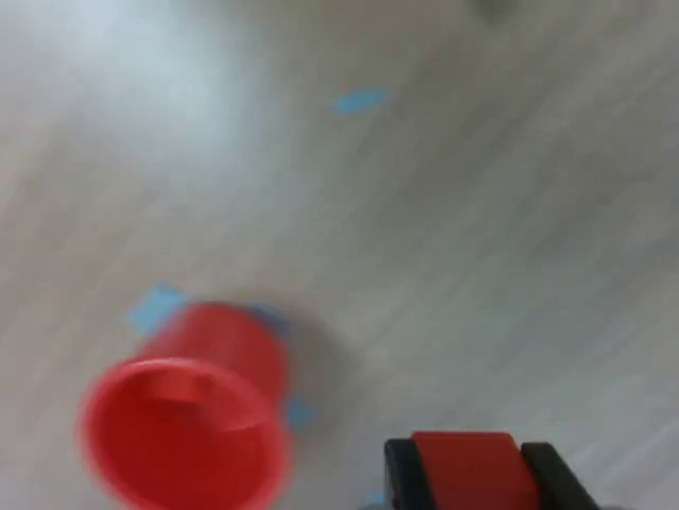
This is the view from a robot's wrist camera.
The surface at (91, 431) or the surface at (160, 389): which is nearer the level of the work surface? The surface at (160, 389).
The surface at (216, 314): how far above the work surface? Approximately 1.6 cm.
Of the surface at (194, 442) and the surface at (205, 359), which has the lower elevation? The surface at (194, 442).
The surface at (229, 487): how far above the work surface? Approximately 5.7 cm.
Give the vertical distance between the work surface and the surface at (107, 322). Approximately 0.0 cm.
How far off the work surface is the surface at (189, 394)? Approximately 2.0 cm.
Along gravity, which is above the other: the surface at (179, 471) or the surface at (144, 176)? The surface at (179, 471).
